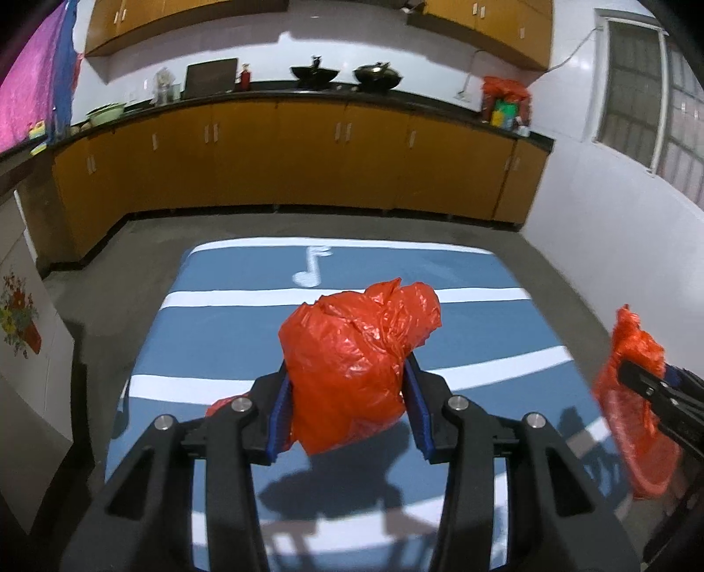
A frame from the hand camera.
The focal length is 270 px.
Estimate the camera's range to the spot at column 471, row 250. Approximately 19.2 in.
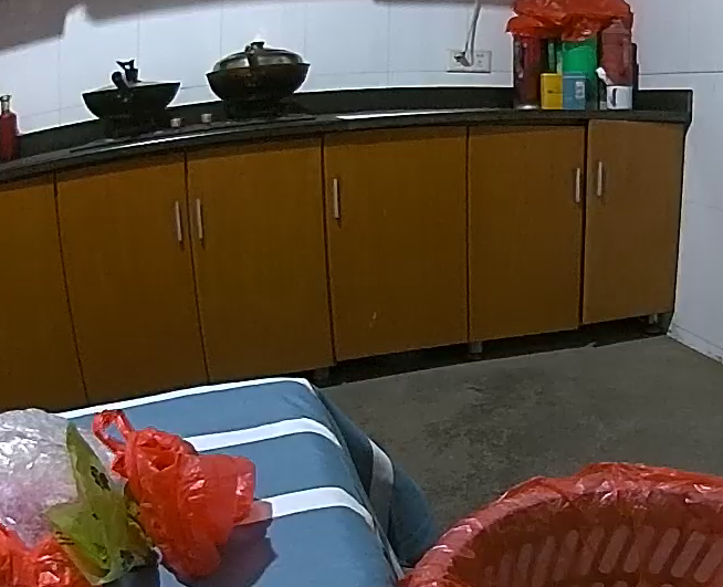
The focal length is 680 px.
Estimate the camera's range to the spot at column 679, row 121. Approximately 80.0 in.
